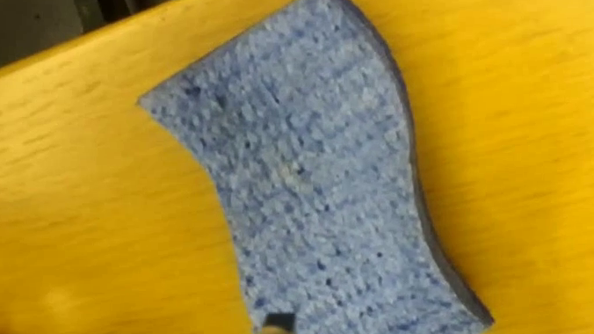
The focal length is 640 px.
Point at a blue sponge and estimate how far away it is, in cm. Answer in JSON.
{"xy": [286, 110], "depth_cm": 18.3}
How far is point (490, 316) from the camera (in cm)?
19.9
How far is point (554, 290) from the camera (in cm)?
21.0
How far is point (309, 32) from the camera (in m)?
0.18
